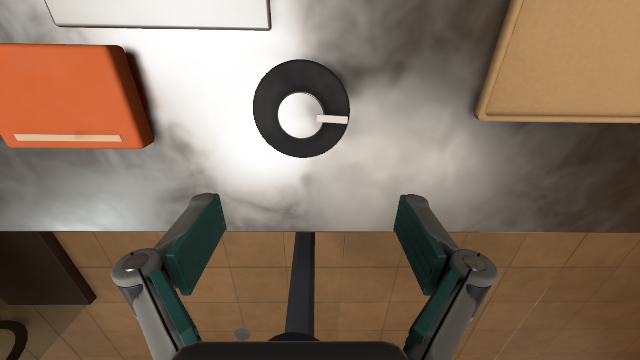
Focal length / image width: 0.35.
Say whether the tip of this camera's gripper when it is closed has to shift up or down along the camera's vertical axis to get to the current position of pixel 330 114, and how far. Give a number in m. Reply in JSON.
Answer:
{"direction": "up", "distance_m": 0.091}

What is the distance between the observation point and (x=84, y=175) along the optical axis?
336 mm

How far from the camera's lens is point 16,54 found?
0.781 ft

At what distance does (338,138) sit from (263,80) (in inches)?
4.07

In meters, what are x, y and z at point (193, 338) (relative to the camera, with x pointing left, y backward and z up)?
(0.036, -0.069, -0.045)

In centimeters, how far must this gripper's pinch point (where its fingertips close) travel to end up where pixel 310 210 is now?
23.7

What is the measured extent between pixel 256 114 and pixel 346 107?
101 millimetres

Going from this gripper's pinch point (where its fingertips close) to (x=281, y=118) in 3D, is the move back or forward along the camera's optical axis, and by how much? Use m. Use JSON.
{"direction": "forward", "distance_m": 0.127}

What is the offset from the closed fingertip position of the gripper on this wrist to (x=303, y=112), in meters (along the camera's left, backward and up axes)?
(0.012, -0.124, 0.090)

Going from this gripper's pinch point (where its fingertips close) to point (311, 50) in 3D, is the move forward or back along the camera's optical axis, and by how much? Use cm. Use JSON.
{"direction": "forward", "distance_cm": 12.9}

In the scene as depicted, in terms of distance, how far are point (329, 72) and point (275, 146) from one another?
10.3 centimetres

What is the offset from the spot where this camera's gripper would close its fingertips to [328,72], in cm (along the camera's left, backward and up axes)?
(-1.4, -11.5, 12.9)

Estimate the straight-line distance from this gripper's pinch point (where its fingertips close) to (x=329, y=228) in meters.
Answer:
0.261

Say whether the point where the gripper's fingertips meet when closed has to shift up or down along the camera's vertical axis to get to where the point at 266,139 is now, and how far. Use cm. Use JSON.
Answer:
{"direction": "up", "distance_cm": 6.5}

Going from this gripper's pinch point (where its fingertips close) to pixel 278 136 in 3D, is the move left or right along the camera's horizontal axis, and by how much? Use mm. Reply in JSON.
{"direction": "left", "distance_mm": 43}

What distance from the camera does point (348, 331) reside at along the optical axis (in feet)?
6.578

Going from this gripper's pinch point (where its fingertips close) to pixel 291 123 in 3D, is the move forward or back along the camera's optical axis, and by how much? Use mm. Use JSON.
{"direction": "forward", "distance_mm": 130}

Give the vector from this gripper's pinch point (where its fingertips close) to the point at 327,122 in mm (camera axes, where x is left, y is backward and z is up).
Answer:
(-14, -127, 80)

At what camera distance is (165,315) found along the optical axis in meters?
0.070

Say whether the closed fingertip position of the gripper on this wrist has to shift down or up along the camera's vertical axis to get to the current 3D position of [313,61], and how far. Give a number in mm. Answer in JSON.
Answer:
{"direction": "up", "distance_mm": 139}
